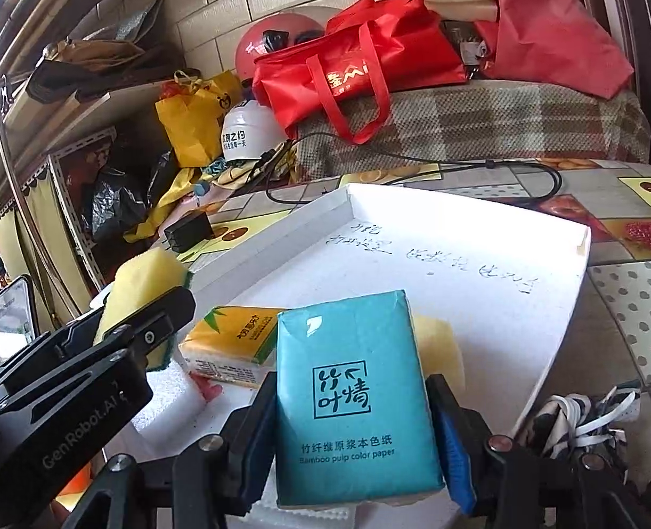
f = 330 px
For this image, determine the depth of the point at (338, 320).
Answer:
I'd say 112 mm.
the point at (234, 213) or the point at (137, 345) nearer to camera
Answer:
That's the point at (137, 345).
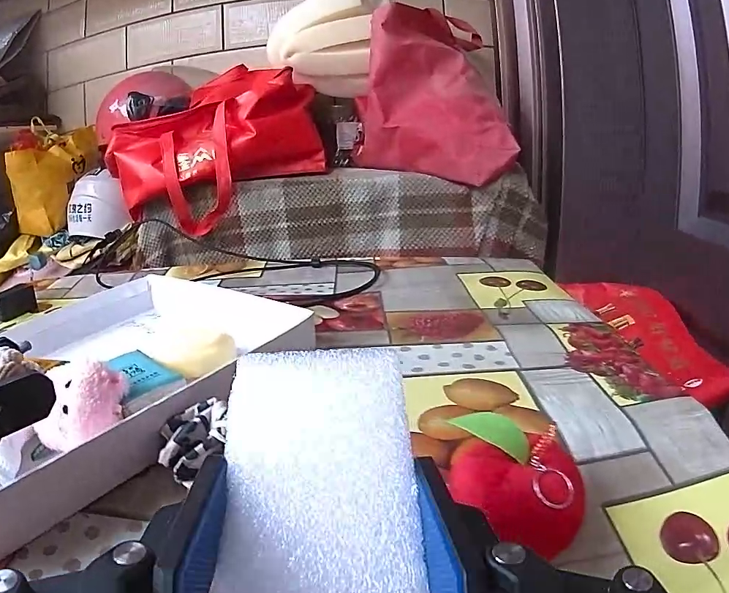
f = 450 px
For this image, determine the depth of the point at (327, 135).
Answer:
I'd say 885 mm.
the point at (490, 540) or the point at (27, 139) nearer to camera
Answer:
That's the point at (490, 540).
